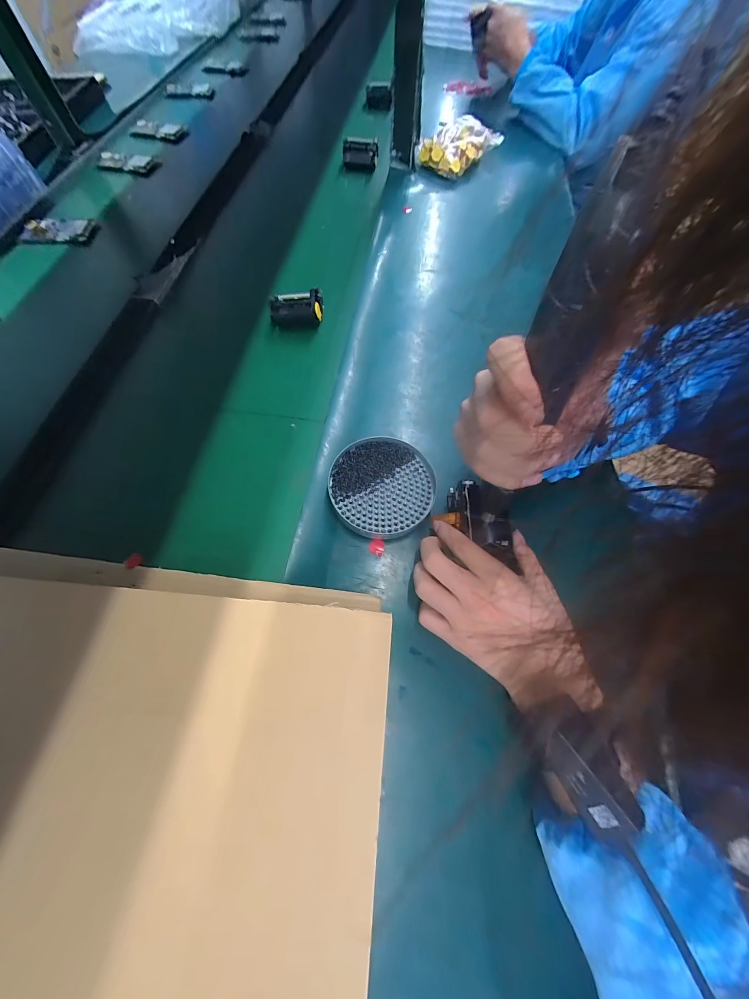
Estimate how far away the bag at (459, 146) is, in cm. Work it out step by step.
Endpoints: (422, 168), (479, 120)
Physical span ~ 15.5 cm
Span in pixels = sqrt((479 - 422)**2 + (168 - 120)**2) = 75 px
Focal length ~ 330 px
Distance = focal length * physical span / span in pixels = 330 * 15.5 / 75 = 68.2 cm
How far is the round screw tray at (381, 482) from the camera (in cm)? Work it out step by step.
Endpoints: (327, 488), (436, 488)
Physical span ~ 11.9 cm
Span in pixels = 436 - 327 = 109 px
Distance = focal length * physical span / span in pixels = 330 * 11.9 / 109 = 36.0 cm
